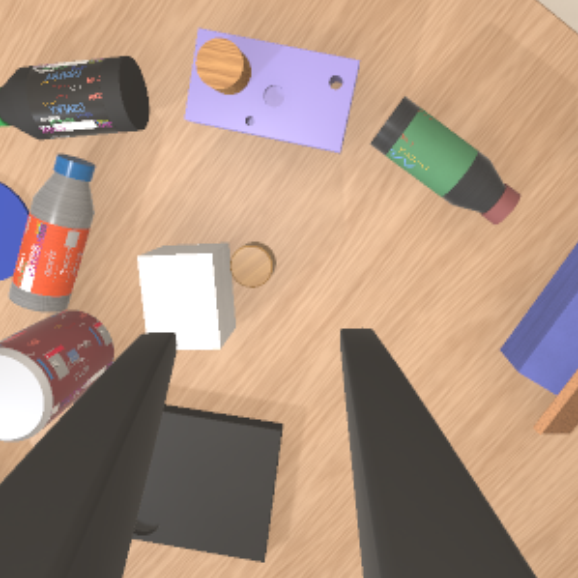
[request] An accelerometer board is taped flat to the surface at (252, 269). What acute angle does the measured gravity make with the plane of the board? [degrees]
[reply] 90
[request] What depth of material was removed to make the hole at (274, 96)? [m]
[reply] 0.005
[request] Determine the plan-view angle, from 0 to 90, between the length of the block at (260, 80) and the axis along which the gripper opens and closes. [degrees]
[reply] 13
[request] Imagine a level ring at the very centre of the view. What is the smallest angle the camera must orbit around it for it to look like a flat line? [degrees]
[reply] 75
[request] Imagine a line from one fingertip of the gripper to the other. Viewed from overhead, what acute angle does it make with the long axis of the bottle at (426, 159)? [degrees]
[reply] 37
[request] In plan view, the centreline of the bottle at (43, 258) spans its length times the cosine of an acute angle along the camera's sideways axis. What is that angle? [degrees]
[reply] 70
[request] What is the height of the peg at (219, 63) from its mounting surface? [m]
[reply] 0.031
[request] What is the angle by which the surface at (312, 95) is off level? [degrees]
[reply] 0
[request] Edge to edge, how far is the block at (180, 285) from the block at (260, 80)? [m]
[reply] 0.094
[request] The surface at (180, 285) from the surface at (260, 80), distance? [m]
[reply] 0.168
